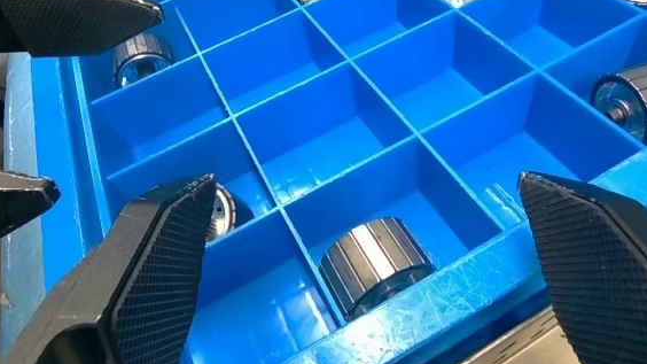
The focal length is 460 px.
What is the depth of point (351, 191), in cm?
17.4
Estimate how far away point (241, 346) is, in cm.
16.9
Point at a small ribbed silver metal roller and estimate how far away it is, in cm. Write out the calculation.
Pixel: (375, 260)
Edges: (329, 288), (412, 238)
Size in the image = √((412 - 329)² + (288 - 238)²) = 97 px
Real size ≈ 3.2 cm
Depth = focal length × real size / size in the image = 460 × 3.2 / 97 = 15.2 cm
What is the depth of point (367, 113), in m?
0.21
